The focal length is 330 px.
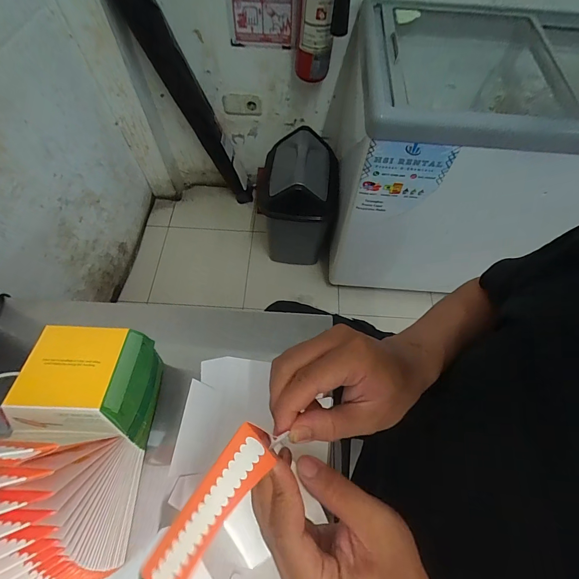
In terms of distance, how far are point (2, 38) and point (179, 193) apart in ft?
3.013

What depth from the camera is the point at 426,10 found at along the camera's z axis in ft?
2.765

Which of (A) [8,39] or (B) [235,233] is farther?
(B) [235,233]

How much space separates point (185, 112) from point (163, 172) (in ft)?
1.221

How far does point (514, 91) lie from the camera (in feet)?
3.375

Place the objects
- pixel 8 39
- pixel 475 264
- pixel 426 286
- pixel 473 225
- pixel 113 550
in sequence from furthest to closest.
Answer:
pixel 426 286 > pixel 475 264 > pixel 473 225 > pixel 8 39 > pixel 113 550

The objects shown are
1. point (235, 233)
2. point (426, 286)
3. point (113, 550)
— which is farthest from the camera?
point (235, 233)

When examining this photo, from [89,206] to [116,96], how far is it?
1.271 ft

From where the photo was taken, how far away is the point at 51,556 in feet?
0.830

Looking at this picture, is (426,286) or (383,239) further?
(426,286)

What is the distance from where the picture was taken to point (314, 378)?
24.4cm

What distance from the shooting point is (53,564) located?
258 millimetres

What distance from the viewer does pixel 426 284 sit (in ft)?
4.287

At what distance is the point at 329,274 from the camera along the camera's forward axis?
147.5 centimetres

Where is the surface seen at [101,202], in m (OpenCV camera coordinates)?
(-0.684, -0.318, 1.217)

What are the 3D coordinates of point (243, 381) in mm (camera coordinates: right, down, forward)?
(-61, 120, 437)

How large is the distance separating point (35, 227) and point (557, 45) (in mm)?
1539

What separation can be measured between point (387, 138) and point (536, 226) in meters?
0.583

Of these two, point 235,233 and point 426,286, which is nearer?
point 426,286

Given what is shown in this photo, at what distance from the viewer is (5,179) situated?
0.830 m

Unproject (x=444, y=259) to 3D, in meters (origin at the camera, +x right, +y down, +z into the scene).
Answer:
(0.547, -0.105, 1.181)

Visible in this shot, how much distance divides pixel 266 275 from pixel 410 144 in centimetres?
82.1

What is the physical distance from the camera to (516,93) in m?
1.038
